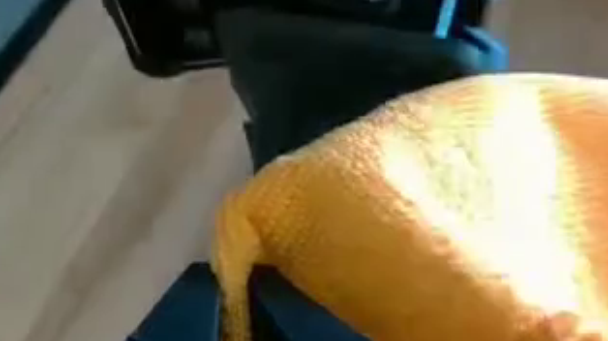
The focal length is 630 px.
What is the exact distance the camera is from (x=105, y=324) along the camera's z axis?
0.900 ft

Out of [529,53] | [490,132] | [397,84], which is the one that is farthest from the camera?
[529,53]

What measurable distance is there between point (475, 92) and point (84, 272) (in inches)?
8.64

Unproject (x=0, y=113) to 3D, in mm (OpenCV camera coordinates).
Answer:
(-174, -33, 337)

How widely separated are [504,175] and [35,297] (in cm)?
23.4

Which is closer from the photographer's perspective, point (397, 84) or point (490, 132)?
point (490, 132)

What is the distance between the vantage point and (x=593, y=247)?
0.129 meters

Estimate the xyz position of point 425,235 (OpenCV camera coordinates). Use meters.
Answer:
(0.019, 0.011, 0.107)

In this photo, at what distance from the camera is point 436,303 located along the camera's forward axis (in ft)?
0.342

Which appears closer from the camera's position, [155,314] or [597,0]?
[155,314]

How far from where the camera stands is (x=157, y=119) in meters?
0.338

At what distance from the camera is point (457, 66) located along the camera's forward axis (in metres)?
0.142

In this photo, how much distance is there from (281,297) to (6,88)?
1.036 feet

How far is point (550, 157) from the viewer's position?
128mm

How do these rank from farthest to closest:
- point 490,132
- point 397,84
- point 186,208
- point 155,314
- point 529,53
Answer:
point 529,53, point 186,208, point 397,84, point 490,132, point 155,314

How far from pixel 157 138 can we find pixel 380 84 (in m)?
0.208

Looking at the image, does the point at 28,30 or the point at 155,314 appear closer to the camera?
the point at 155,314

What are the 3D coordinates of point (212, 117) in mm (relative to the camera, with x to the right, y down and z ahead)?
(-51, -29, 340)

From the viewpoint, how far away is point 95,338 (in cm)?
27.1

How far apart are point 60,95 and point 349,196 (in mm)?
285

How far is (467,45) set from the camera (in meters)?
0.144

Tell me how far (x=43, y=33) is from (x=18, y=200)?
0.396 ft

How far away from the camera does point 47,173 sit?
0.316 metres
